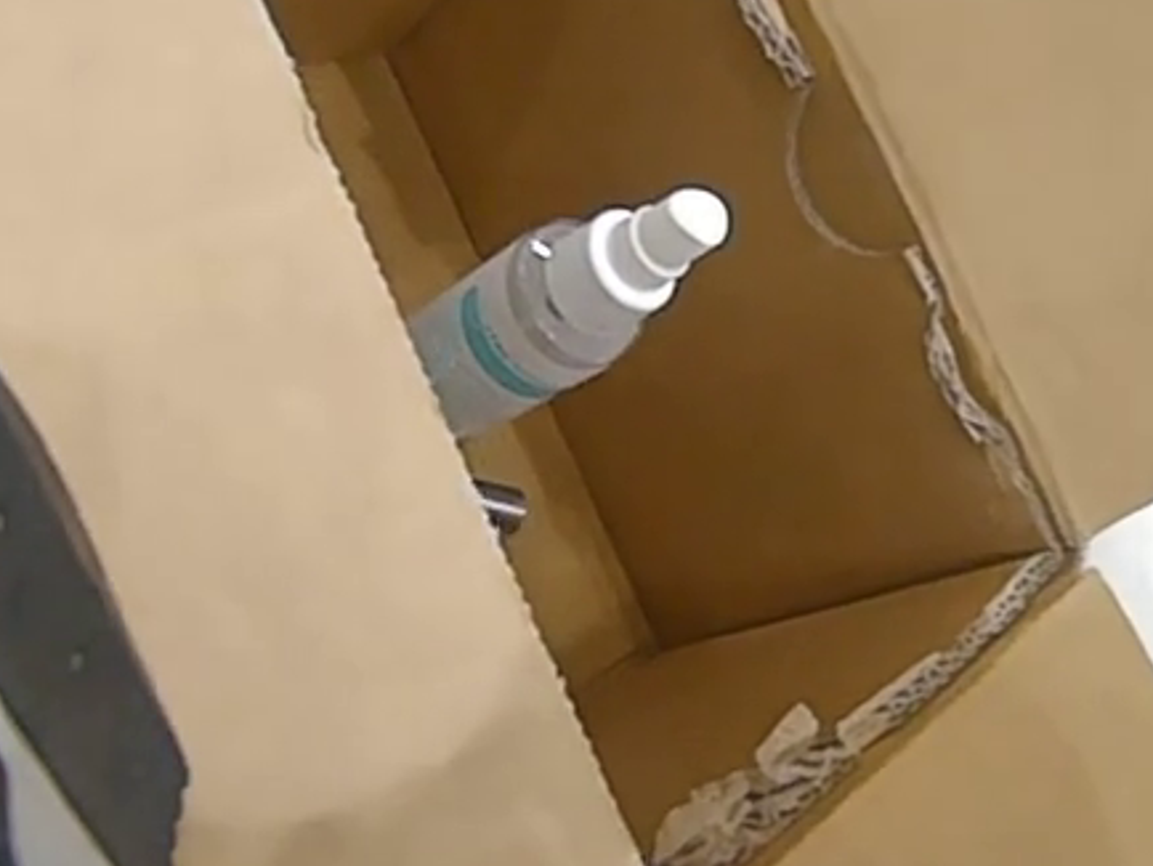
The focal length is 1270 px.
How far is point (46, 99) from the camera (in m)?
0.14
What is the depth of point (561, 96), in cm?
37.3
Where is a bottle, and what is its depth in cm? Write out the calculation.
Position in the image: (559, 296)
Opposite edges: (537, 229), (615, 362)
Apparent span = sqrt((615 - 537)^2 + (362 - 229)^2) = 154 px
True span: about 3.7 cm
Distance from the camera = focal length * true span / apparent span = 1270 * 3.7 / 154 = 30.5 cm
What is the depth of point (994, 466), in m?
0.32
